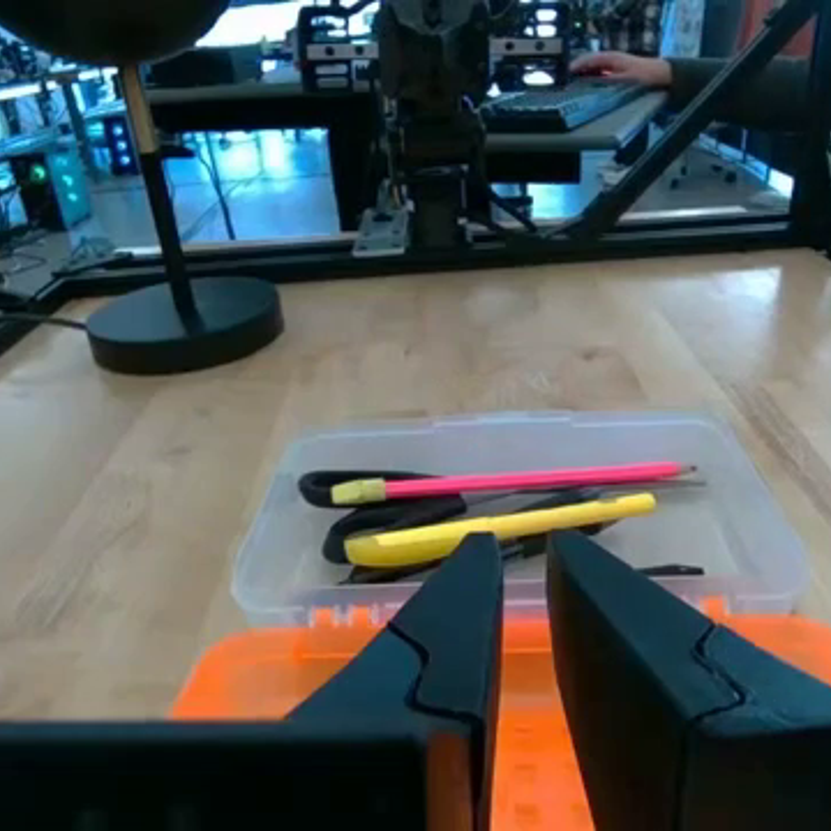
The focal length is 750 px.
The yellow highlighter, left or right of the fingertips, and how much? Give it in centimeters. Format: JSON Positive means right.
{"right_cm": -3.4}
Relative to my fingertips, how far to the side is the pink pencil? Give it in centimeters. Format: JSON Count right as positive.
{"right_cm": -5.1}
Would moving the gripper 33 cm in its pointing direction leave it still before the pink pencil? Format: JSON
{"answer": false}
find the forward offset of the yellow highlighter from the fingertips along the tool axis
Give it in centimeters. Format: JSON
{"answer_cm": 17.4}
